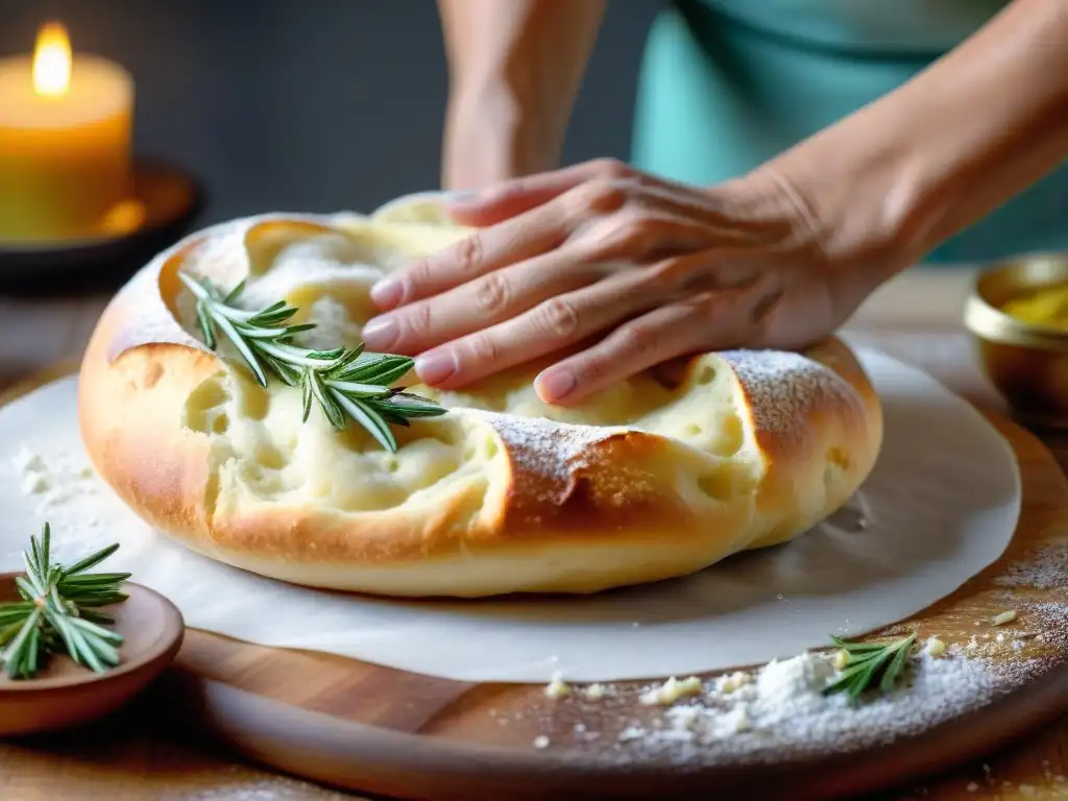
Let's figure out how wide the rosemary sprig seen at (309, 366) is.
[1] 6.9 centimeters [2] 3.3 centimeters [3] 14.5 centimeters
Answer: 2
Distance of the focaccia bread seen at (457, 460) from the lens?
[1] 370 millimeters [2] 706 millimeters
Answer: 2
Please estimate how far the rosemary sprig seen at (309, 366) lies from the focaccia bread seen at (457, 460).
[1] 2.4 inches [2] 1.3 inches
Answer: 1
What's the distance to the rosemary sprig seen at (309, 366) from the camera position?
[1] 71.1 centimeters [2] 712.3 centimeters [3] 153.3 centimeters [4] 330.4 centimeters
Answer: 1
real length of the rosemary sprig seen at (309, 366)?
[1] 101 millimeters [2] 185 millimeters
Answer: 1
